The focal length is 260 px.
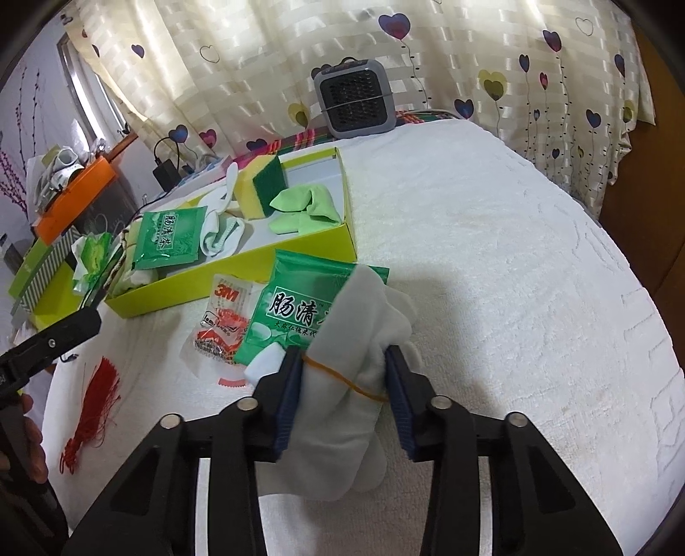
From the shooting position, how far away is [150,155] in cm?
48.4

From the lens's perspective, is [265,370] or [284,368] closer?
[284,368]

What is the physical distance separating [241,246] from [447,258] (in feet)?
0.584

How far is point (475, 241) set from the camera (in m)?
0.170

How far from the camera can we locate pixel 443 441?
0.061 metres

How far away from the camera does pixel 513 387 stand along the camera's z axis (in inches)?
4.04

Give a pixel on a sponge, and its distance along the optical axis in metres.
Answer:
[261, 184], 0.229 metres

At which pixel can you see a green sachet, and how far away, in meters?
(296, 308), 0.143 meters

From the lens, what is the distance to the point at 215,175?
456 millimetres

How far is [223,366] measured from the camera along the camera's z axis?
14.6cm

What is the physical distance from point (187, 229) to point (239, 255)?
112 millimetres

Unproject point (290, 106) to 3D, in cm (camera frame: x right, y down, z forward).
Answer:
(-10.6, -38.0, 45.4)

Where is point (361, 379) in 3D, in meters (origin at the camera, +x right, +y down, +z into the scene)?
(0.009, 0.039, 0.105)

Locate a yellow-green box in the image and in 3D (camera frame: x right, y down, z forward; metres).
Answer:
(301,247), at (-0.025, -0.026, 0.169)

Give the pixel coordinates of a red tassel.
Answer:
(92, 406)

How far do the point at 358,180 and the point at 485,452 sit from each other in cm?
26.3

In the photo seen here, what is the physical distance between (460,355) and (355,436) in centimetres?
6.7

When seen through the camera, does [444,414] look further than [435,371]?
No

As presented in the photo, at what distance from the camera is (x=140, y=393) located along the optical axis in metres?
0.159

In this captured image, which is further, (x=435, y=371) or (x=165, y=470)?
(x=435, y=371)

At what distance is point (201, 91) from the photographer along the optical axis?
14.76 inches
